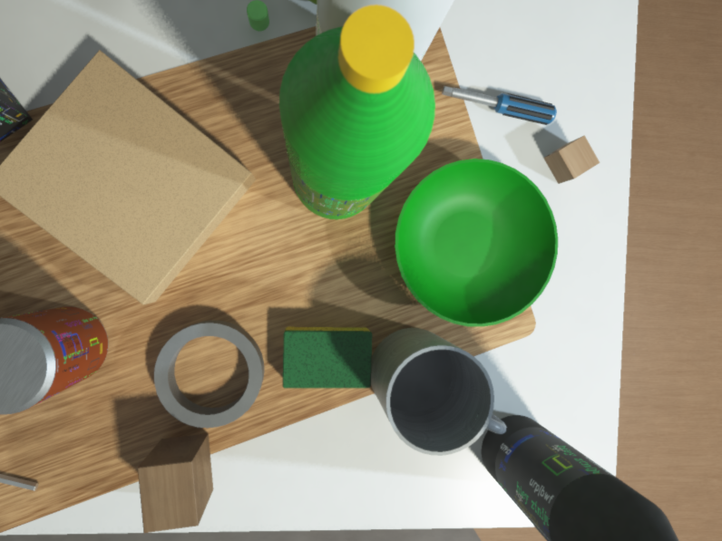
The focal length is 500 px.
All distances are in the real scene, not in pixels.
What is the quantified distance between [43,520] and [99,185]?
332mm

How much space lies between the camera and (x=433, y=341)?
43.0 centimetres

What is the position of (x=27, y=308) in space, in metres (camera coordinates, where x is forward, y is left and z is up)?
(0.479, 0.322, -0.037)

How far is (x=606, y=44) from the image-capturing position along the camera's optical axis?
0.539 meters

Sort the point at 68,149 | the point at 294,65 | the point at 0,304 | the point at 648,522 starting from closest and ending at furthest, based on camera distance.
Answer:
the point at 294,65 → the point at 648,522 → the point at 68,149 → the point at 0,304

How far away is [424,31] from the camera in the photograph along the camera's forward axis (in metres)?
0.306

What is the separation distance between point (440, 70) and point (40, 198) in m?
0.404

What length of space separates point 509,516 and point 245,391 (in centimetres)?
31.4

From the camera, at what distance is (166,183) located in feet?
1.491

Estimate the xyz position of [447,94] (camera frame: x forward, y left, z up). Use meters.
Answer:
(0.508, -0.089, 0.180)

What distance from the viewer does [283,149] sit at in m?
0.503

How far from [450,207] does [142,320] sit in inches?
13.03

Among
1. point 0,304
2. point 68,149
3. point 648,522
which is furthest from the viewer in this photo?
point 0,304

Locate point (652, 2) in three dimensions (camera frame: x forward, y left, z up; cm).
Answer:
(145.4, -85.6, 78.7)

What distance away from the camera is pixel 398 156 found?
0.879ft

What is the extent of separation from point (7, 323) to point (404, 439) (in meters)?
0.320

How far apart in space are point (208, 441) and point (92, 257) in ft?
0.684

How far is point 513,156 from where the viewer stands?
530 mm

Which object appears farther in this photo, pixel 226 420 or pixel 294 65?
pixel 226 420

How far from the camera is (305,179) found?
339 millimetres

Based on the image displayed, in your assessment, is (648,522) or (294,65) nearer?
(294,65)

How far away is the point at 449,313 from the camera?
0.492m
